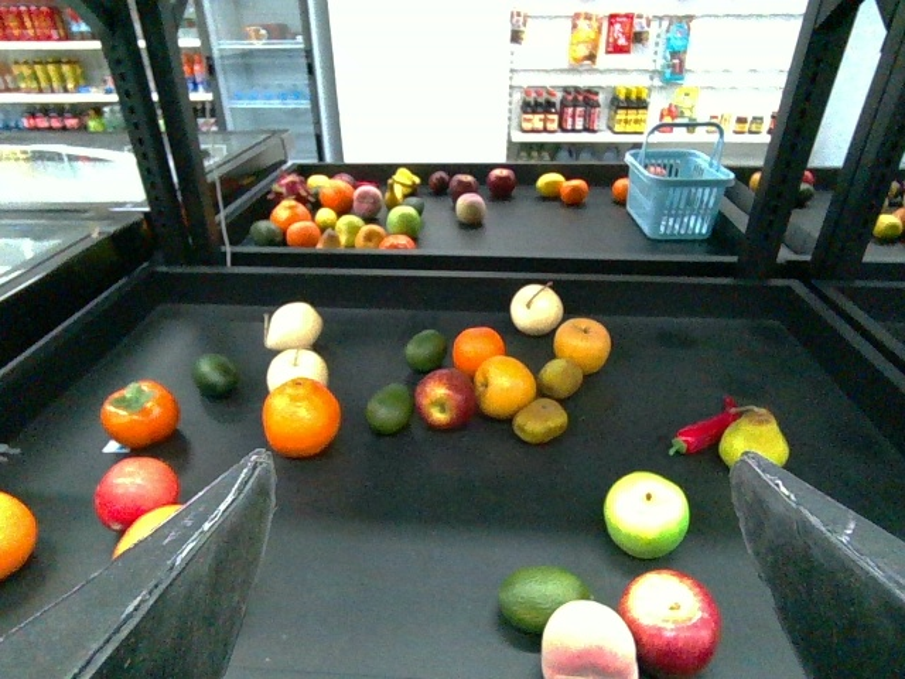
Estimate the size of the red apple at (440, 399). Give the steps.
True size ≈ 7.8 cm
Opposite edges: (415, 407), (473, 391)
Apparent size = sqrt((473 - 415)^2 + (407 - 391)^2) = 60 px
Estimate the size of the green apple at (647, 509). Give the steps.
True size ≈ 8.7 cm
Opposite edges: (626, 553), (664, 477)
Apparent size = sqrt((664 - 626)^2 + (553 - 477)^2) = 85 px
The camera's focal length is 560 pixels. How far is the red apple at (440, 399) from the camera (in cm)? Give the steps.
Distance from the camera = focal length * true size / apparent size = 560 * 7.8 / 60 = 72.8 cm
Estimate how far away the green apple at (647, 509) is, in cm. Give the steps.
Distance from the camera = focal length * true size / apparent size = 560 * 8.7 / 85 = 57.3 cm
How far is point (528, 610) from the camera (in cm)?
49.7
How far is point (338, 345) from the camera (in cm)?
94.9
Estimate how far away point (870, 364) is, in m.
0.789
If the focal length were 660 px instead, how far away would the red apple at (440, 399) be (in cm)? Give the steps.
Distance from the camera = focal length * true size / apparent size = 660 * 7.8 / 60 = 85.8 cm
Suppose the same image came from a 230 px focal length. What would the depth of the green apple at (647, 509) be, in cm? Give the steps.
Distance from the camera = focal length * true size / apparent size = 230 * 8.7 / 85 = 23.5 cm
